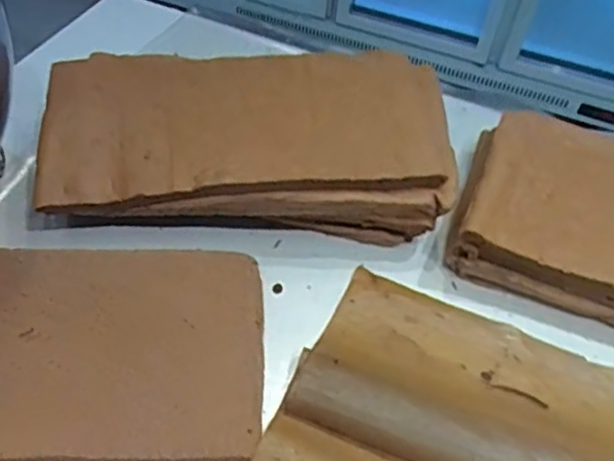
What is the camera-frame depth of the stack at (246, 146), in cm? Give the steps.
Edge pixels: (40, 124), (455, 161)
Actual span across the view ~ 41.9 cm
Span in pixels = sqrt((455 - 40)**2 + (161 - 124)**2) = 417 px
Focal length ~ 630 px
Depth = focal length * actual span / span in pixels = 630 * 41.9 / 417 = 63.3 cm
